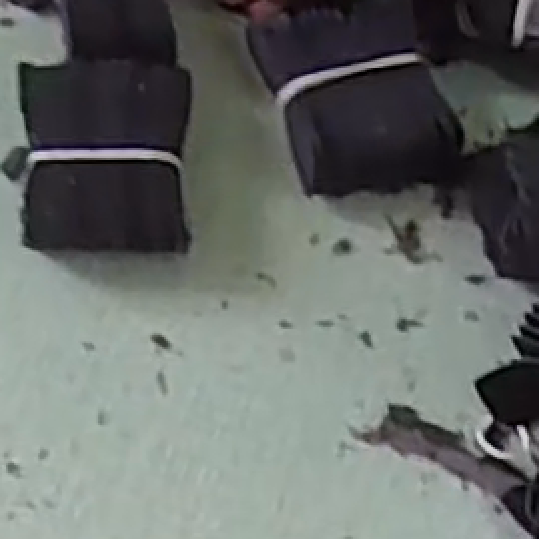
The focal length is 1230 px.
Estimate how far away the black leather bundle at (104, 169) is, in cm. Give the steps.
Edge pixels: (104, 60), (104, 253)
Actual size ≈ 7.2 cm
Apparent size = 253 − 60 = 193 px
Distance from the camera = focal length × actual size ÷ apparent size = 1230 × 7.2 ÷ 193 = 45.9 cm
